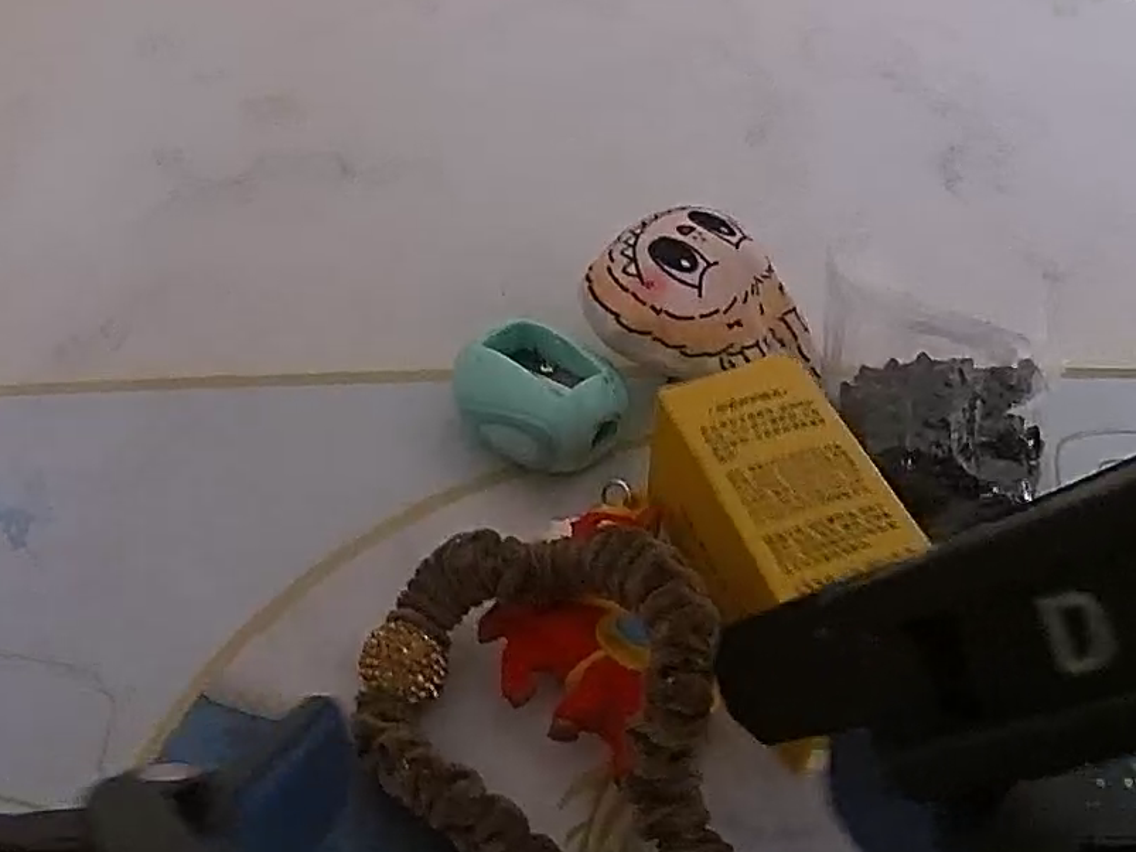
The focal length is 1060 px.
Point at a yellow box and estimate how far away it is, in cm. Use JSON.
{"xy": [767, 494], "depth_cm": 17.9}
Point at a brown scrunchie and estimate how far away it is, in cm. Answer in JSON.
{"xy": [634, 571], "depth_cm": 17.5}
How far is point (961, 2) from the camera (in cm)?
41.5
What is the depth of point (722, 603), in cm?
18.5
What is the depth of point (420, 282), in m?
0.26
